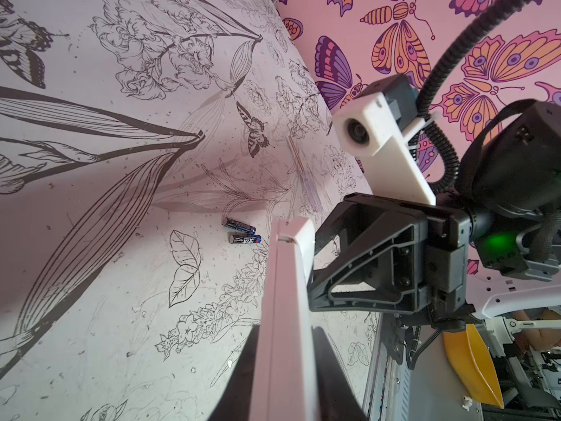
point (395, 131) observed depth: 5.8in
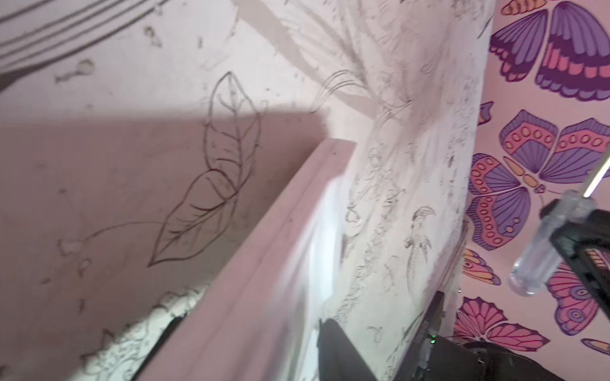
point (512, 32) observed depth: 22.1in
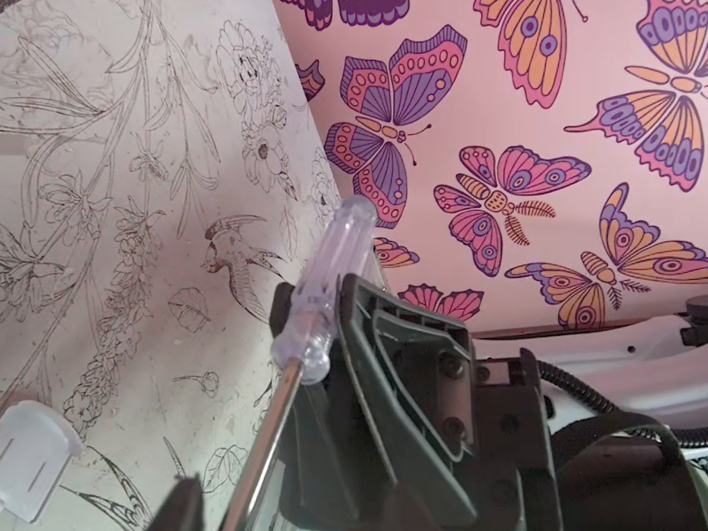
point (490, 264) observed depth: 31.1in
